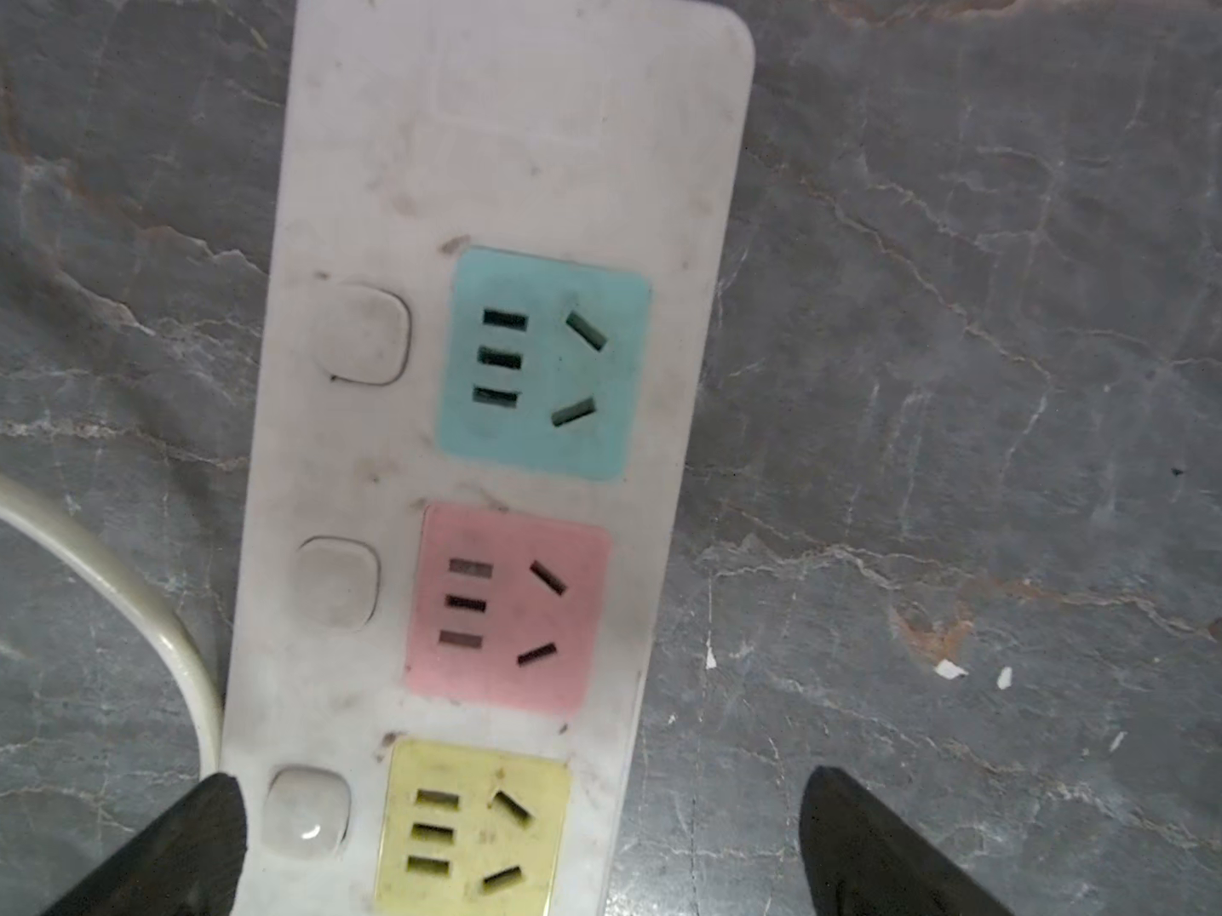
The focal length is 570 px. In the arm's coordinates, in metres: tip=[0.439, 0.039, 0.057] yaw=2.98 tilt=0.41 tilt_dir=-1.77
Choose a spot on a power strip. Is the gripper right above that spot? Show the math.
Power strip: at (511, 154)
Where the gripper would land: (519, 759)
Error right in the picture: about -0.001 m
Error up in the picture: about 0.105 m
Picture right, in the arm's axes = (cos(yaw), sin(yaw)) = (cos(2.98), sin(2.98)) = (-0.987, 0.161)
Picture up, in the arm's axes = (-sin(yaw), cos(yaw)) = (-0.161, -0.987)
Move = error right * picture right + error up * picture up = -0.001 * (-0.987, 0.161) + 0.105 * (-0.161, -0.987) = (-0.016, -0.104) m
New position = tip + move = (0.439, 0.039) + (-0.016, -0.104) = (0.423, -0.065) m
Length of the move = sqrt((-0.016)^2 + (-0.104)^2) = 0.105 m
Lined up (within 0.02 m)? 0.105 >= 0.02, so no
